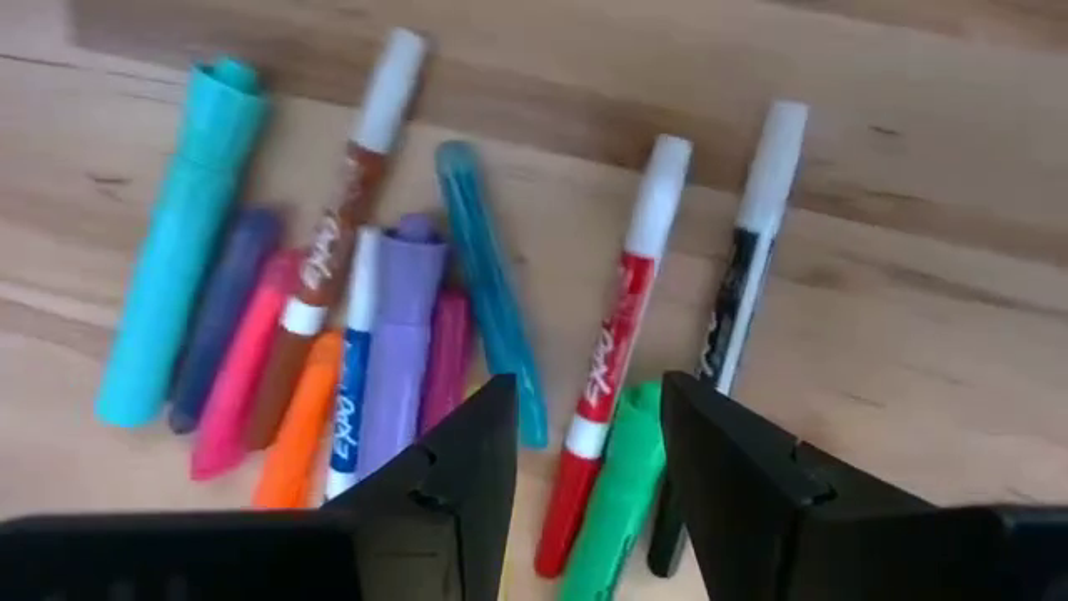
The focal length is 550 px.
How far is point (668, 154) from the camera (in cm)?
13.3
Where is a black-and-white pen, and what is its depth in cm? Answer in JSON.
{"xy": [773, 167], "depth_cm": 13.3}
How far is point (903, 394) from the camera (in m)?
0.146
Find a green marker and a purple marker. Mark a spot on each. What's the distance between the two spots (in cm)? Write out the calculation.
Green marker: pixel (624, 489), depth ≈ 15.2 cm
Purple marker: pixel (413, 247), depth ≈ 14.4 cm
Gap across the image ≈ 8.8 cm
Depth gap = 15.2 - 14.4 = 0.8 cm
Distance = sqrt(gap across the image^2 + depth gap^2) = sqrt(8.8^2 + 0.8^2) = 8.8 cm
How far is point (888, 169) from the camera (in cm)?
13.1
